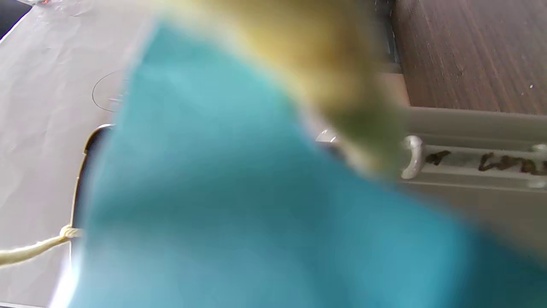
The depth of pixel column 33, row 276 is 39.3 centimeters.
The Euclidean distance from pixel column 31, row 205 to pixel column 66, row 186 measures 6.8 centimeters.
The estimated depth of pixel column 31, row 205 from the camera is 45.6 centimeters.
